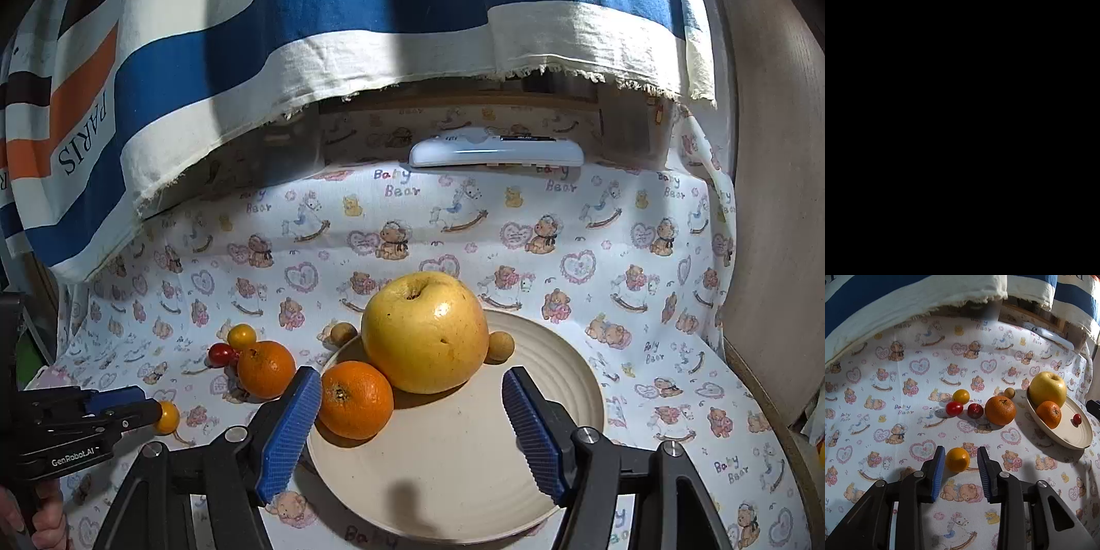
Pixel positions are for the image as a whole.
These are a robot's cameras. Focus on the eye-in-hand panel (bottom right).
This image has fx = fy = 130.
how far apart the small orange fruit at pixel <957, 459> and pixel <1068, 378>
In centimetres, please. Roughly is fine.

It comes to 43 cm.

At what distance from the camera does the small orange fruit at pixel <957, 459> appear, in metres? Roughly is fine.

Approximately 0.13 m.

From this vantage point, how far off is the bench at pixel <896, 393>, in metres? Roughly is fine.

I'd estimate 0.22 m.

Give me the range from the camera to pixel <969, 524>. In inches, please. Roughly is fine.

I'd estimate 4 in.

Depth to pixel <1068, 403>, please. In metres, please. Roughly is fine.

Somewhere near 0.27 m.

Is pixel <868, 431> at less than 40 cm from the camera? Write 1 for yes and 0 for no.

1

